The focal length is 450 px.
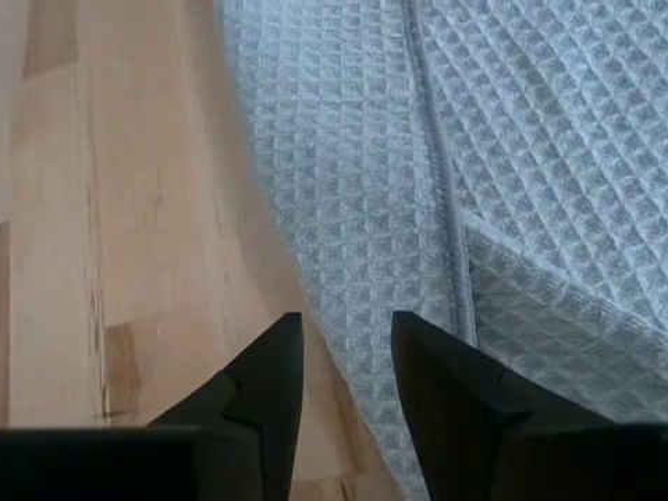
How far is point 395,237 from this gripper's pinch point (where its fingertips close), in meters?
0.047

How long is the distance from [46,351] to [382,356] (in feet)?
0.451

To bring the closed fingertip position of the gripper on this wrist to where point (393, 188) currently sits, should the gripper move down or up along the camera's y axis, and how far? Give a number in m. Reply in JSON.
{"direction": "up", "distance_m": 0.039}

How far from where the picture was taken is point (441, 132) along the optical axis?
158 millimetres

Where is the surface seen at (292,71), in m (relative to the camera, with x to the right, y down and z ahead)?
(-0.016, -0.070, 0.175)

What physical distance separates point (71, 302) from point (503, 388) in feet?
0.571

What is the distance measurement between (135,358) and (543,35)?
7.47 inches

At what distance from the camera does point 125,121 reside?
0.198m

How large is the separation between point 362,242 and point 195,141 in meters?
0.090

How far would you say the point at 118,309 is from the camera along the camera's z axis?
17.3 centimetres

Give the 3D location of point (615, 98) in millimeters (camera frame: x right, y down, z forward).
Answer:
(93, -50, 154)

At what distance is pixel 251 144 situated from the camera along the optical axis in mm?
171

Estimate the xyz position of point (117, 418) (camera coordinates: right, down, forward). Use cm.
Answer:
(-8.0, 6.2, 15.9)

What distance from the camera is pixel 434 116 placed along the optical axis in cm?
16.1

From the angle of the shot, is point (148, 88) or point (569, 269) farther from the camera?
point (148, 88)

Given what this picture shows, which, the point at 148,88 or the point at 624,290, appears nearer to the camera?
the point at 624,290

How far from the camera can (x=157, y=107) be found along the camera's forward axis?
7.73 inches

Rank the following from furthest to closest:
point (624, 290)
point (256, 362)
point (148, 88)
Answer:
point (148, 88) → point (624, 290) → point (256, 362)

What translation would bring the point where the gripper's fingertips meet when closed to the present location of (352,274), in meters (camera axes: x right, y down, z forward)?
(0.003, -0.011, 0.036)

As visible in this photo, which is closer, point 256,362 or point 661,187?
point 256,362

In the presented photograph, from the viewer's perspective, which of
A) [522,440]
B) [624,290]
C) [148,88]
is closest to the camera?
[522,440]

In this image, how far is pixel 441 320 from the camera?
136 mm

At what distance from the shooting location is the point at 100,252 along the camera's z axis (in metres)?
0.182

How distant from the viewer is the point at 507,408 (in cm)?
6.2

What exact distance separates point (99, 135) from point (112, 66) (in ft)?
0.122

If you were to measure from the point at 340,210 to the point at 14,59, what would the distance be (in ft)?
0.675

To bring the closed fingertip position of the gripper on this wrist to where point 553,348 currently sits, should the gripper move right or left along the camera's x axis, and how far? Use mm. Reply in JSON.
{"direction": "right", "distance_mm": 59}
